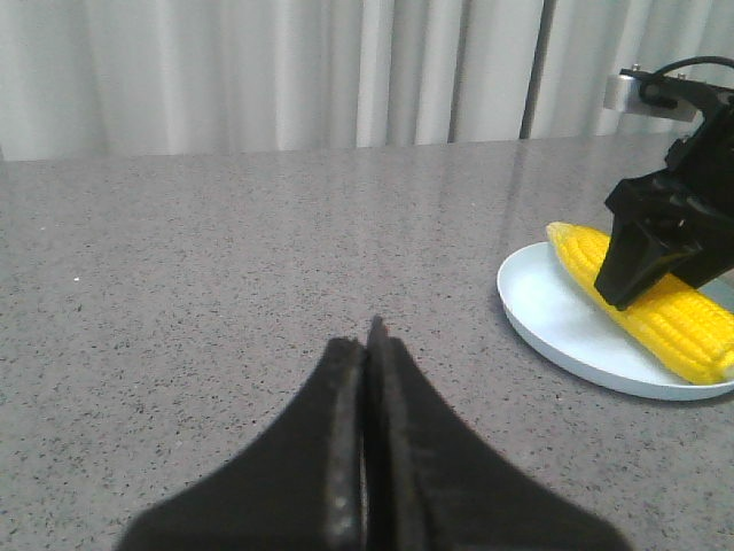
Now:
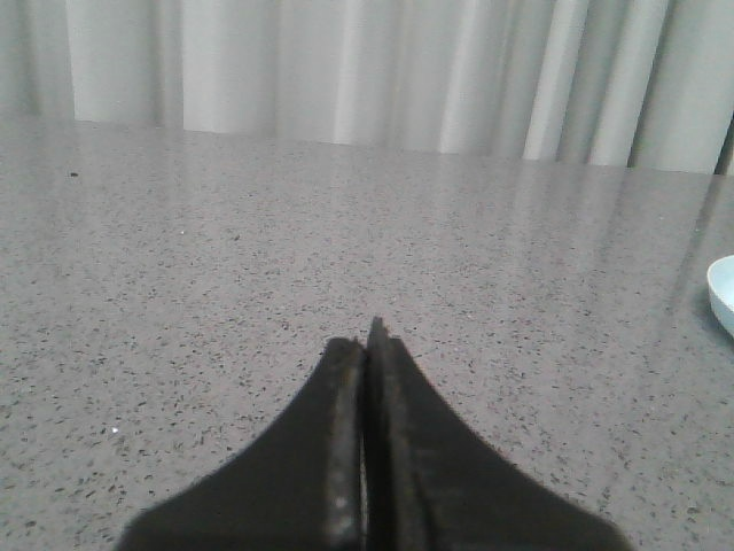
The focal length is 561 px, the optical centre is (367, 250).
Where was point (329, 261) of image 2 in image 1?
[178, 317]
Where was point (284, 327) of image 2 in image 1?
[142, 410]
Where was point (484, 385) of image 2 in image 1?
hidden
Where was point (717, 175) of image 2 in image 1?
[522, 140]
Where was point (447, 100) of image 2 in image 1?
[278, 99]
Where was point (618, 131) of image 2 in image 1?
[437, 110]
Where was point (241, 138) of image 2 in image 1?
[67, 162]
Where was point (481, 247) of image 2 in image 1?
[319, 269]
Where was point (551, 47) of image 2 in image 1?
[366, 41]
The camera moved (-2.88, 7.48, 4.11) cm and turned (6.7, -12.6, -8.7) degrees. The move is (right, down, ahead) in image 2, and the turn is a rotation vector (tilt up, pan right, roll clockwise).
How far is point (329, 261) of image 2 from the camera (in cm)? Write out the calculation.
In image 1: (178, 317)
Lens distortion: small
With the camera's turn undone = (178, 317) rotated by (-6.7, 12.6, 8.7) degrees = (293, 360)
Shift in y = 360 - 261 = 99 px
Pixels from centre = 360 - 250 = 110 px
Depth = (focal length * move down - pixels from centre * move ahead) / shift = (561 * 7.48 - 110 * 4.11) / 99 = (4196.28 - 452.1) / 99 = 3744.18 / 99 = 37.8 cm
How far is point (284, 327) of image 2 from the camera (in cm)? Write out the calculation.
In image 1: (142, 410)
Lens distortion: small
With the camera's turn undone = (142, 410) rotated by (-6.7, 12.6, 8.7) degrees = (245, 444)
Shift in y = 444 - 327 = 117 px
Pixels from centre = 444 - 250 = 194 px
Depth = (focal length * move down - pixels from centre * move ahead) / shift = (561 * 7.48 - 194 * 4.11) / 117 = (4196.28 - 797.34) / 117 = 3398.94 / 117 = 29.1 cm
